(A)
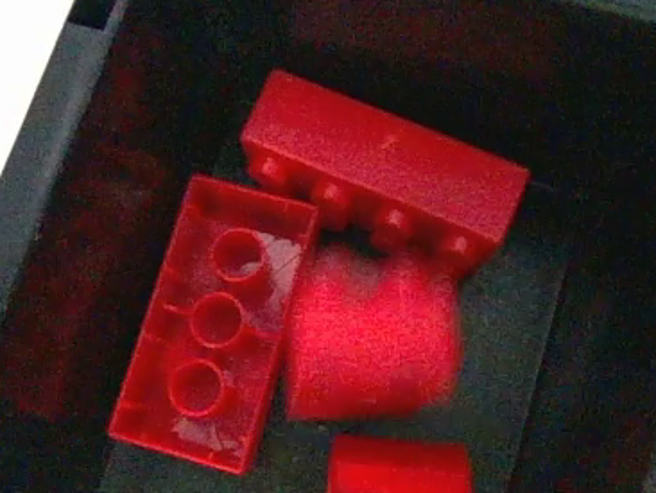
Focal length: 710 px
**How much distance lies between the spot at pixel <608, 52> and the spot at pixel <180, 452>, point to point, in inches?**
About 4.6 inches

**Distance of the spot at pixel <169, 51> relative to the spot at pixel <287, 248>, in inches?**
About 2.0 inches

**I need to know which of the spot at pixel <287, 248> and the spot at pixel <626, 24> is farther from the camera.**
The spot at pixel <287, 248>

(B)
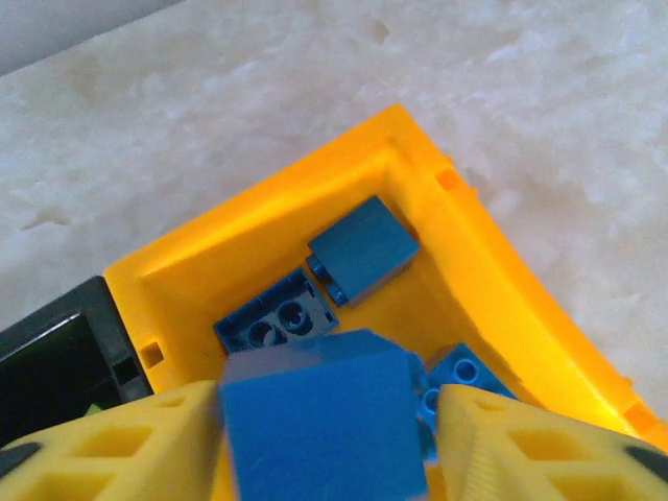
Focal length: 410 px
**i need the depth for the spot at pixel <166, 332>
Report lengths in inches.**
About 5.3 inches

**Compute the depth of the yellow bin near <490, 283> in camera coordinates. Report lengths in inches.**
About 5.5 inches

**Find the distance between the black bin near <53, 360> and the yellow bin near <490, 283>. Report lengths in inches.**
About 6.3 inches

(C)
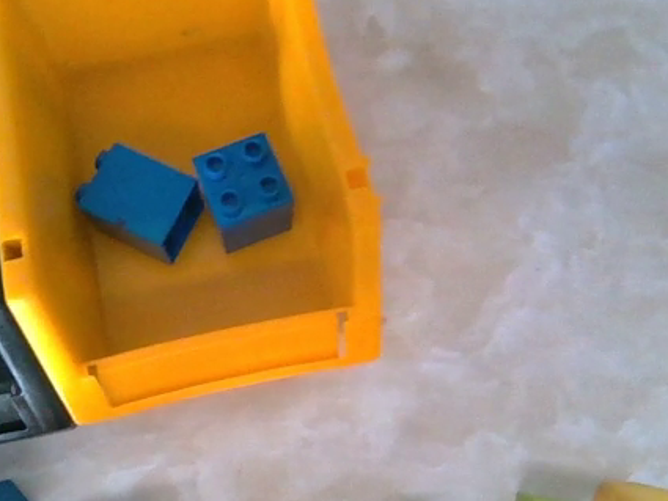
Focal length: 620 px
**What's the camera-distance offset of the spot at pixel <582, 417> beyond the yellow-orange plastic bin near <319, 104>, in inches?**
About 2.2 inches

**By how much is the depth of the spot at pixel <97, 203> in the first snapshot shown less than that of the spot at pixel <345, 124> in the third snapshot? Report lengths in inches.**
3.3 inches

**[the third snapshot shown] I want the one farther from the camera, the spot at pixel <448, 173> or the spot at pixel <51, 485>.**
The spot at pixel <448, 173>

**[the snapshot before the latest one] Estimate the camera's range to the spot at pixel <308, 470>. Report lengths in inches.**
About 3.0 inches

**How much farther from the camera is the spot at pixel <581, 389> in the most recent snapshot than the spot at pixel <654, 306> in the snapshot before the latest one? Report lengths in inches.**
3.1 inches

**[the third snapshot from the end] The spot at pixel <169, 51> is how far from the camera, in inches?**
About 5.6 inches

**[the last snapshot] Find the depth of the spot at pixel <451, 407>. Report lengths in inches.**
About 10.5 inches

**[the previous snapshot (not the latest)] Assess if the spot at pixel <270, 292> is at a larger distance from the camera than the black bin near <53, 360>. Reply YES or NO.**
YES

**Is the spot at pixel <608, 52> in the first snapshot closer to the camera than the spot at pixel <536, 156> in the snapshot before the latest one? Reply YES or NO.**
YES

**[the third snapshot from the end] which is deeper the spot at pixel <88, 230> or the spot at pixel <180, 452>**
The spot at pixel <180, 452>

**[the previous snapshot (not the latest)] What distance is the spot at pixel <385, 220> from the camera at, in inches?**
About 7.1 inches

